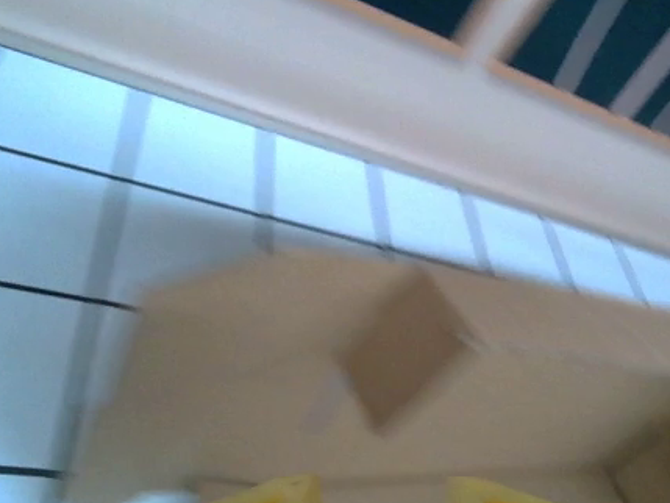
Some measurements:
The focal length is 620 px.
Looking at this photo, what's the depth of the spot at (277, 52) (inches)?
20.1 inches
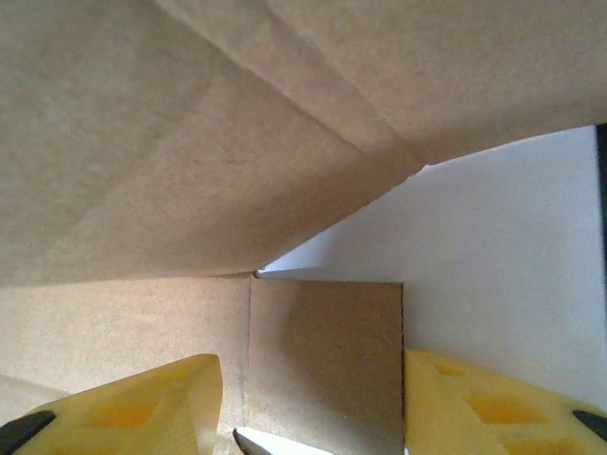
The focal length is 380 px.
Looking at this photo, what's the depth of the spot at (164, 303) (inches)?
5.4 inches
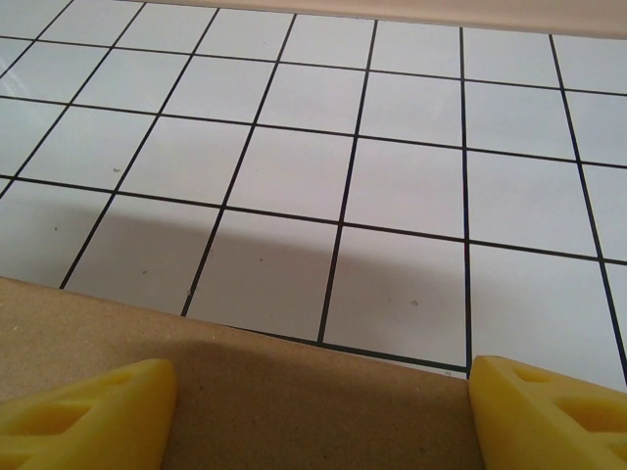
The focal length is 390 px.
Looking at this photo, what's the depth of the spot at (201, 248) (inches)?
12.0 inches
